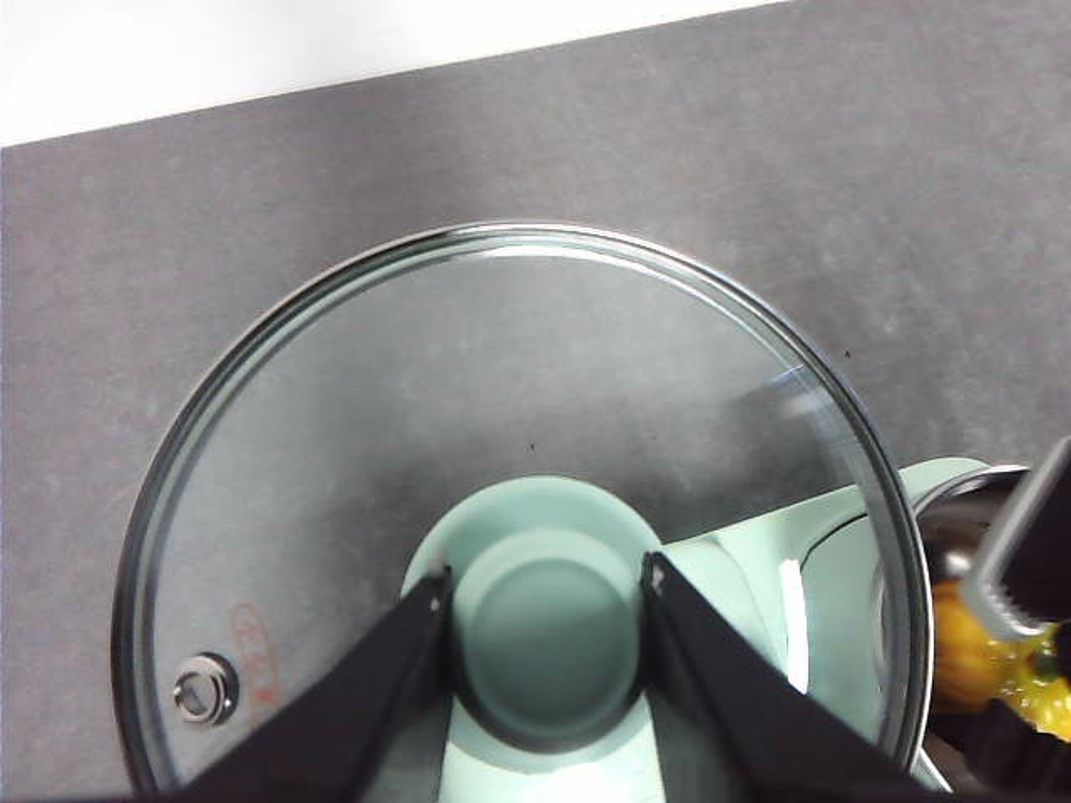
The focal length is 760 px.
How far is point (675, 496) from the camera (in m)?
0.466
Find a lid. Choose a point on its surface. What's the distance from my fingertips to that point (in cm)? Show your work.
Where the fingertips would meet: at (554, 584), depth ≈ 12.3 cm
Lid: at (456, 363), depth ≈ 47.9 cm
Ahead = object depth - fingertip depth = 47.9 - 12.3 = 35.6 cm
Right of the fingertips ≈ -5.9 cm
Down from the fingertips ≈ -5.4 cm
Straight-line distance = √(ahead² + right² + down²) = √(35.6² + (-5.9)² + (-5.4)²) = 36.5 cm
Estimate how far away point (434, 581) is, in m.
0.111
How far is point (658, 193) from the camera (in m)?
0.539
